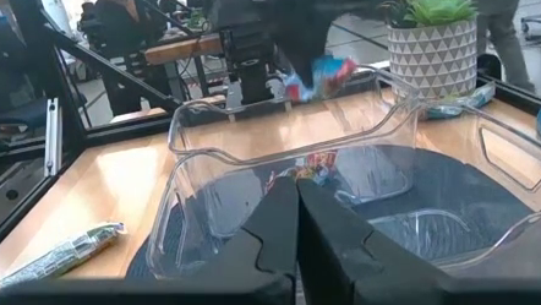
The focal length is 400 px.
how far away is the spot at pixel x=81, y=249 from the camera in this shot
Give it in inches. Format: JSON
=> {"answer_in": 16}
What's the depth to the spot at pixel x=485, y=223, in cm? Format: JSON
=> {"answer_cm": 36}
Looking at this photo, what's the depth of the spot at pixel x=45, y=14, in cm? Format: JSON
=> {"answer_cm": 64}
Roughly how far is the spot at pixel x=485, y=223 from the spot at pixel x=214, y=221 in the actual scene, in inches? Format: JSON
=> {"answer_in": 11}
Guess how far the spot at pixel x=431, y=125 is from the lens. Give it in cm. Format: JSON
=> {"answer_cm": 57}
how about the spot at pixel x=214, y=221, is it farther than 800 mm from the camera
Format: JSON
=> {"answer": false}
